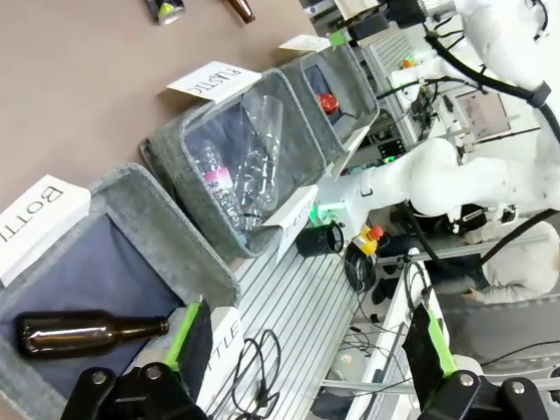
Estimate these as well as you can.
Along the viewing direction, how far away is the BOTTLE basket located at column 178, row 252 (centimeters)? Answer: 45.5
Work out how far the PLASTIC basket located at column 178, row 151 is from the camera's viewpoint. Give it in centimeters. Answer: 44.5
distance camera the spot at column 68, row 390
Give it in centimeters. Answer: 34.2
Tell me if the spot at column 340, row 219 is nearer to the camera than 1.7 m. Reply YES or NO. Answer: YES
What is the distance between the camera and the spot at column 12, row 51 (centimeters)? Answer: 35.8
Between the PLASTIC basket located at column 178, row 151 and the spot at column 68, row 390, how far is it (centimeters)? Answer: 32.7
